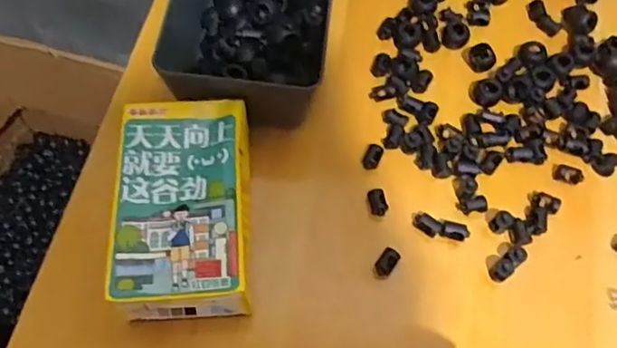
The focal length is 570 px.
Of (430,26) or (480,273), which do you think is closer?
(480,273)

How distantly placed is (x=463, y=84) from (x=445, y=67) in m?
0.016

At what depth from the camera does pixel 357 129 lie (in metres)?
0.343

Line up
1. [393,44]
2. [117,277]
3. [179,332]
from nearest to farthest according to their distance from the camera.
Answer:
[117,277] < [179,332] < [393,44]

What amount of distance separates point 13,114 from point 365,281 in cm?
66.4

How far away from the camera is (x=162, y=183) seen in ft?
0.918

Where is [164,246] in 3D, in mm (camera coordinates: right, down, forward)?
(-67, 34, 264)

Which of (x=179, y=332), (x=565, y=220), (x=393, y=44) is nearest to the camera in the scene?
(x=179, y=332)

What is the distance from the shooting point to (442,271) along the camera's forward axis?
0.308 m

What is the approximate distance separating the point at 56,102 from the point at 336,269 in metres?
0.639

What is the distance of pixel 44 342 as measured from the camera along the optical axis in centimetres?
27.7

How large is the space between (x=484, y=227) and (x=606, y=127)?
0.341 ft

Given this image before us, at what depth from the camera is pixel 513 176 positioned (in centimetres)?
33.3

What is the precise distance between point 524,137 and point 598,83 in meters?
0.071

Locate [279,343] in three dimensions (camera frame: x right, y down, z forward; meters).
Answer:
(-0.015, 0.085, 0.286)

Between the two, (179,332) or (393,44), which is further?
(393,44)

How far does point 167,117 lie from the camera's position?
0.978 feet

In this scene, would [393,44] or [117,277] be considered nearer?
[117,277]

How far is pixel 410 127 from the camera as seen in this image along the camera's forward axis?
0.340 metres

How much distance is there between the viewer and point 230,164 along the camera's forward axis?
0.282 m

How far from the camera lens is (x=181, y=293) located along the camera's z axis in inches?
9.94

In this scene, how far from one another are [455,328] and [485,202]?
0.071 metres

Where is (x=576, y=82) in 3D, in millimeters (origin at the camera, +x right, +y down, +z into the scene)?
(170, -58, 359)
